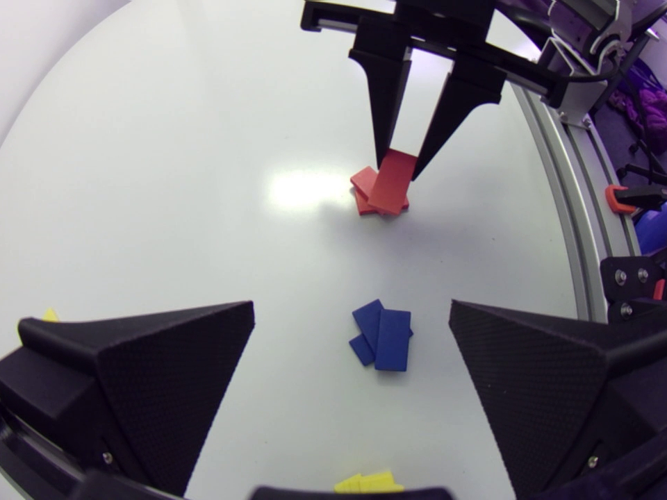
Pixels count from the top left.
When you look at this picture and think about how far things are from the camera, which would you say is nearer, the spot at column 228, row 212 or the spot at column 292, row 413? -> spot at column 292, row 413
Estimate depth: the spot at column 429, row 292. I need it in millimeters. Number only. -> 232
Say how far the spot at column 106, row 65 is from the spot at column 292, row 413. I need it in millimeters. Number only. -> 563
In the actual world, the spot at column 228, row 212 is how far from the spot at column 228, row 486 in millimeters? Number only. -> 224
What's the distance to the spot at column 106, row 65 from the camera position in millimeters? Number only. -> 354
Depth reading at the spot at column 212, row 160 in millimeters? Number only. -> 275
